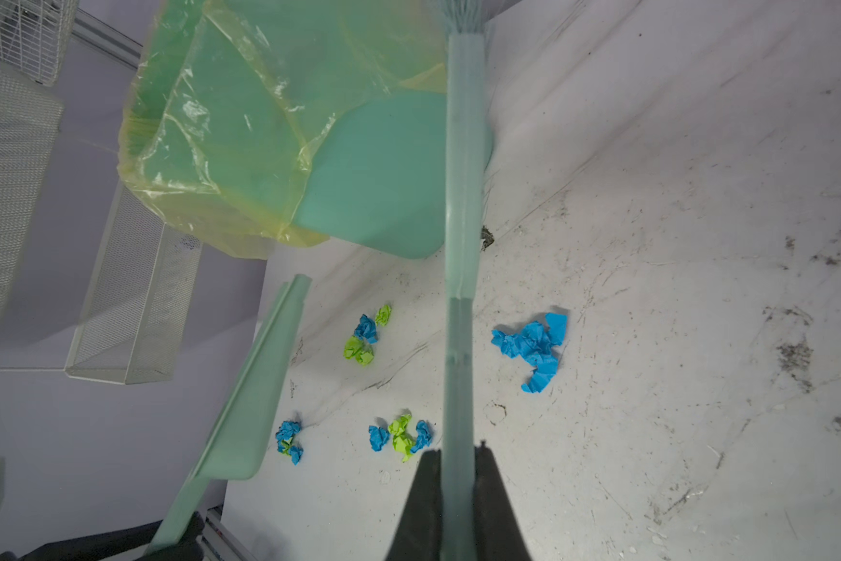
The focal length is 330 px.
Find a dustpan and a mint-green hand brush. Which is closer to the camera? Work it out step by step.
Dustpan: at (233, 453), depth ≈ 18.0 cm
Mint-green hand brush: at (461, 77), depth ≈ 8.9 cm
Depths: 8.9 < 18.0
Closer to the camera: mint-green hand brush
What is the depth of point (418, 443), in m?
0.341
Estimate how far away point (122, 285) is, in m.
0.509
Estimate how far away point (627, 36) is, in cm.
30.3
